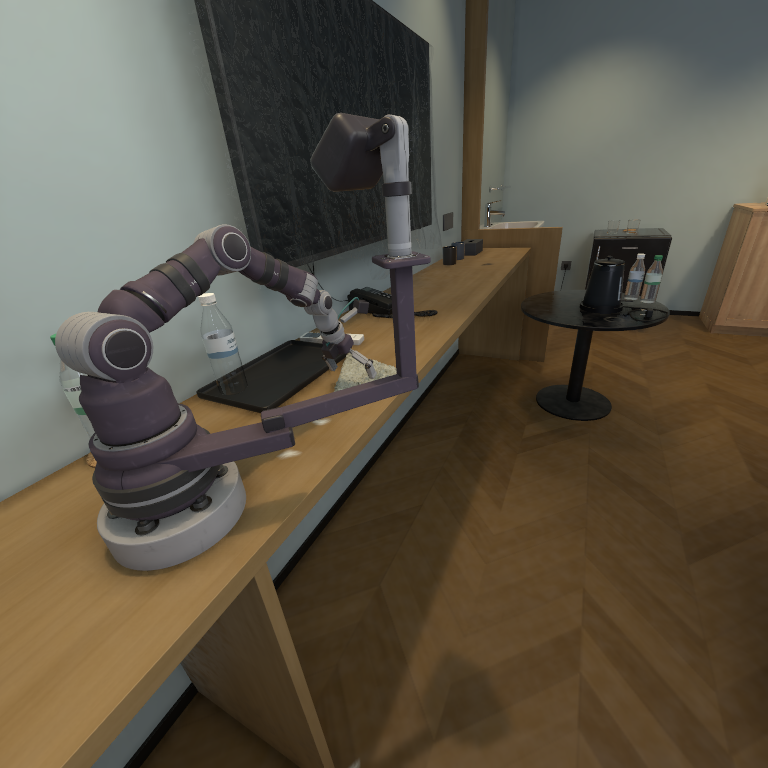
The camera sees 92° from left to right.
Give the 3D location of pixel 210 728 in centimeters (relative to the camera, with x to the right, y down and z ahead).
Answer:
(-42.3, 84.0, 90.6)

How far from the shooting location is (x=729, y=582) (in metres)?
1.125

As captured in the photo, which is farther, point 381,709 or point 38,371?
point 381,709

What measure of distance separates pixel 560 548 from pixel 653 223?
295.2cm

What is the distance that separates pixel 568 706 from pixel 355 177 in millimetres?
1210

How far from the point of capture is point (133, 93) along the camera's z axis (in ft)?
2.127

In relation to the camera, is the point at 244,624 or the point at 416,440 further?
the point at 416,440

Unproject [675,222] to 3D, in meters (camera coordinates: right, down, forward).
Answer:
(2.283, -1.265, 2.910)

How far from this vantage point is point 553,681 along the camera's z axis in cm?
93.8

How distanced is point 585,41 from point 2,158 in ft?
12.007

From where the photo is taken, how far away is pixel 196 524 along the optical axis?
44.1 cm

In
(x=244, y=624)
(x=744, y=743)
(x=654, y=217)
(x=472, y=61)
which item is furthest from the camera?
(x=654, y=217)

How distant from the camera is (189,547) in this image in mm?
444

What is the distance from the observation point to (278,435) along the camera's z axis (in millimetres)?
454

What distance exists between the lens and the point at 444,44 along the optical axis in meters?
1.762

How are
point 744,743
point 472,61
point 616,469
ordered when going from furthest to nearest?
point 472,61, point 616,469, point 744,743

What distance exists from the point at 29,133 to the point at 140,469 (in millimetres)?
533

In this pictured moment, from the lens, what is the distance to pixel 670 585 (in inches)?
44.49

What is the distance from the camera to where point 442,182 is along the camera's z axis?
2.001 metres

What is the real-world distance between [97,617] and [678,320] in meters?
3.886

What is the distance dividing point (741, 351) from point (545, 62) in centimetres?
254.2

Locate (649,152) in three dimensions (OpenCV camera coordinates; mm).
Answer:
(2000, -1744, 2800)

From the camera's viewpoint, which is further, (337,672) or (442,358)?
(442,358)
